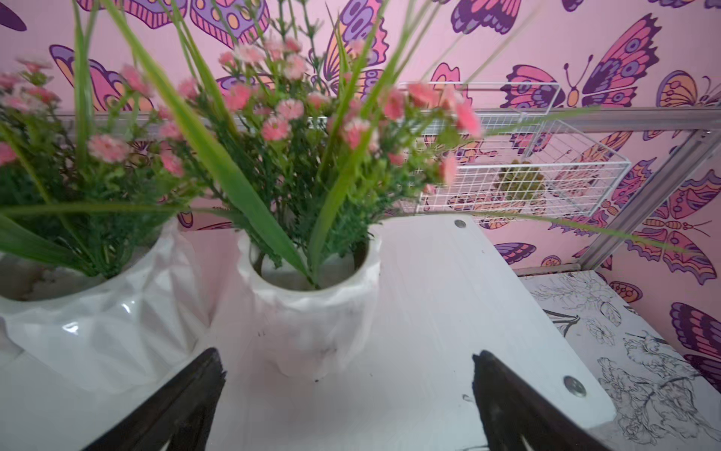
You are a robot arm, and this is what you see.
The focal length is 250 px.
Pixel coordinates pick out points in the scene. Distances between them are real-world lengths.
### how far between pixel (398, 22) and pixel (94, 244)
0.391 m

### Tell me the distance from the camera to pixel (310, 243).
0.125 m

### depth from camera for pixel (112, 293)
0.124 m

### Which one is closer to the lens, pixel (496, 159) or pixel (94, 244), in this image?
pixel (94, 244)

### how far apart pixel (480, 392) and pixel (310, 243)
0.089 m

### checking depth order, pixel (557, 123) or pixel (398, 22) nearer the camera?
pixel (398, 22)

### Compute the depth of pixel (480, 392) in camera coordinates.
0.093 m

